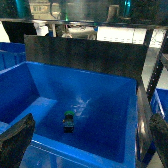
For the green button near (68, 120), the width is 0.037 m.
Measured end to end, the green button near (68, 120) is approximately 0.080 m.
Looking through the camera, the green button near (68, 120) is about 0.488 m away.
